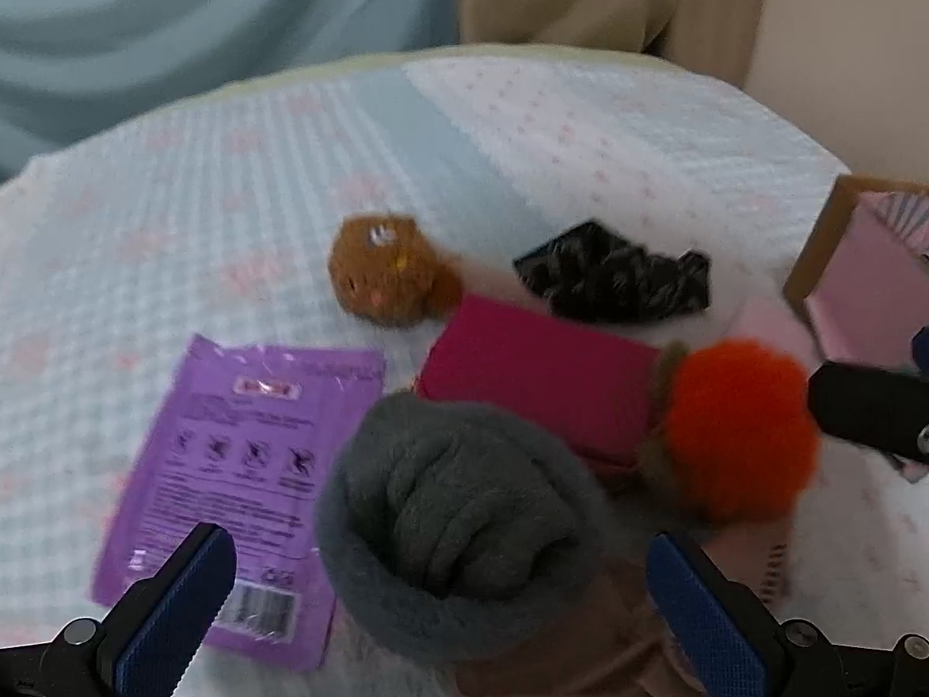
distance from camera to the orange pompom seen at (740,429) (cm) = 15.2
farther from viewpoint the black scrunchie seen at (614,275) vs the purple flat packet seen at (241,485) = black scrunchie
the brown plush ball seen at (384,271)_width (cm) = 7.6
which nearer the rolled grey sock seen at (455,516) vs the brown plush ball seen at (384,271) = rolled grey sock
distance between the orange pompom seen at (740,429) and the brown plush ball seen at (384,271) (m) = 0.187
